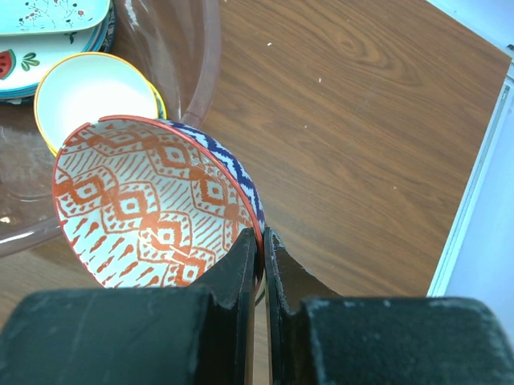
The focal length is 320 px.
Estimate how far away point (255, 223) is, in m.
0.129
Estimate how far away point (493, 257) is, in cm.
43.6
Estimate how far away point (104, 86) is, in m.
0.311
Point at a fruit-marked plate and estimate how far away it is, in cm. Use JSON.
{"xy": [36, 16], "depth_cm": 31.7}
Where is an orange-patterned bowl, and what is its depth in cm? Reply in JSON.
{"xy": [154, 200], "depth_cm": 18.4}
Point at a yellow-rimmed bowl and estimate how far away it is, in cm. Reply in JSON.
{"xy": [90, 86], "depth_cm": 30.8}
